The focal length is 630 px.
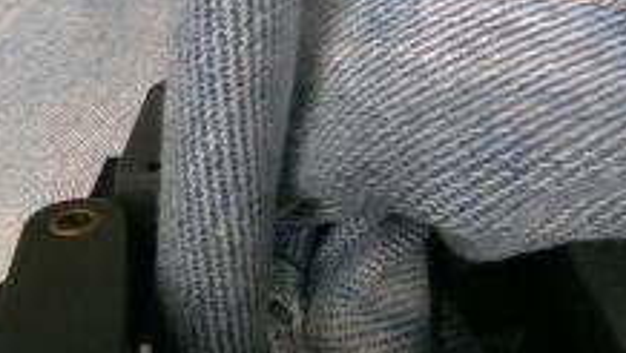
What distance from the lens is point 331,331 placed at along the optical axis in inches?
3.02

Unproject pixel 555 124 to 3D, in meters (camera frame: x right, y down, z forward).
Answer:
(0.024, -0.005, 0.065)

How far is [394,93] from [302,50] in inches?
0.45

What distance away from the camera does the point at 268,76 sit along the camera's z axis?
6.4 centimetres

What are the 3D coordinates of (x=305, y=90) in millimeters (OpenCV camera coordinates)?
(-1, -10, 69)

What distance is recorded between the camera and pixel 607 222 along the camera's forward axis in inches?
2.80

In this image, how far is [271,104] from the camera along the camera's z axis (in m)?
0.065

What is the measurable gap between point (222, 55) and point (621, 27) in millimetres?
41

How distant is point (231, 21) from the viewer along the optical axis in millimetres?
61

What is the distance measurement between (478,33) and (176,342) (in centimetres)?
4.7

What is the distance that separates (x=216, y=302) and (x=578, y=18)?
1.90 inches

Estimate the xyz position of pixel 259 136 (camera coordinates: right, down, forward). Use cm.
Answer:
(-0.6, -0.4, 6.5)

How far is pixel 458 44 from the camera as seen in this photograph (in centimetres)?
6.5

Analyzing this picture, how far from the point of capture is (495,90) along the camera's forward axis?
0.212ft

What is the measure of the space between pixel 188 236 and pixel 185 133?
0.011 m

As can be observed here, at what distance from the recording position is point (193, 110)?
6.4cm

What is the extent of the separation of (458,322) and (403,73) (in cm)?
3.5

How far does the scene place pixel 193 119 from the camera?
0.064 meters
